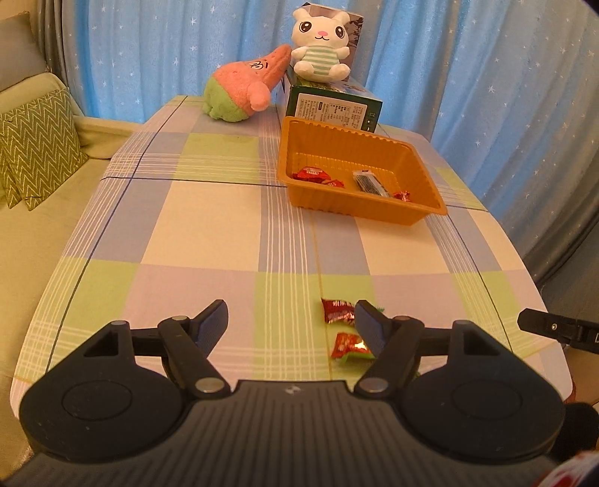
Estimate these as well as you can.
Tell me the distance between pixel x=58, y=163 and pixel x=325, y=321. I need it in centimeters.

114.6

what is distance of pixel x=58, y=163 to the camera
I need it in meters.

0.790

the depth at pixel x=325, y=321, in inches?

11.4

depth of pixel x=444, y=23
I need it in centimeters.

55.0

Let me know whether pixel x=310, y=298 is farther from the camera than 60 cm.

Nope

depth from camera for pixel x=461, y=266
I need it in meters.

0.402

